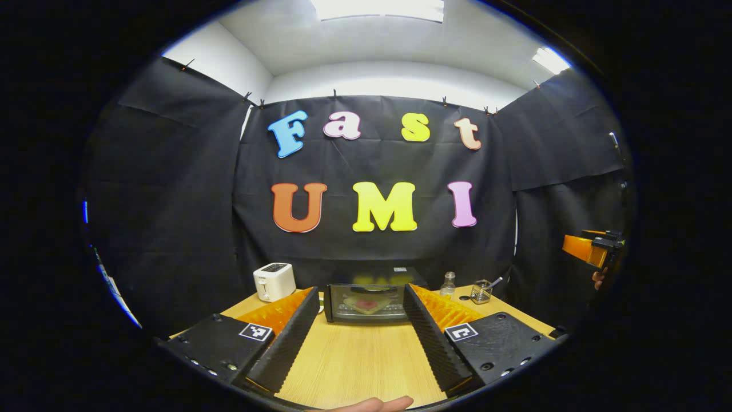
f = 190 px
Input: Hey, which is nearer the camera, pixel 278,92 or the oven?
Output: The oven is closer to the camera.
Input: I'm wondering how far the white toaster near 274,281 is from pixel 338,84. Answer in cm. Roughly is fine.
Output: The distance is about 151 cm.
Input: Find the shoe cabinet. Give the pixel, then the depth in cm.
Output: The camera can't see the shoe cabinet from here.
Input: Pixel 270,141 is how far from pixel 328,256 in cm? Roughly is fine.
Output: My estimate is 90 cm.
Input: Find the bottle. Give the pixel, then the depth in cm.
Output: 447,283, 60 cm
